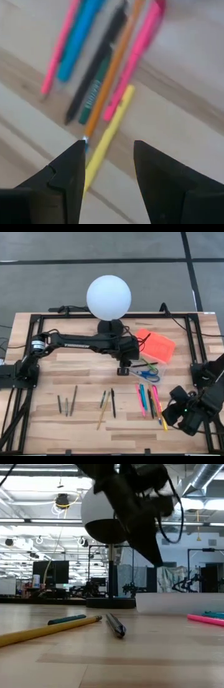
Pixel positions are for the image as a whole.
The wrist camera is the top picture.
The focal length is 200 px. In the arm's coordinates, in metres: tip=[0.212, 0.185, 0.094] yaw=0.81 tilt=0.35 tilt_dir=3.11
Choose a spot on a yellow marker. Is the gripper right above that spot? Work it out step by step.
Yellow marker: pixel (107, 139)
Spot straight below the gripper: (125, 120)
Error right in the picture: about -0.018 m
Error up in the picture: about -0.020 m
Picture right, in the arm's axes = (cos(yaw), sin(yaw)) = (cos(0.81), sin(0.81)) = (0.689, 0.724)
Picture up, in the arm's axes = (-sin(yaw), cos(yaw)) = (-0.724, 0.689)
Move = error right * picture right + error up * picture up = -0.018 * (0.689, 0.724) + (-0.020) * (-0.724, 0.689) = (0.002, -0.027) m
New position = tip + move = (0.212, 0.185) + (0.002, -0.027) = (0.214, 0.158) m
Distance to move = sqrt(0.002^2 + (-0.027)^2) = 0.027 m
Lined up (within 0.02 m)? 0.027 >= 0.02, so no
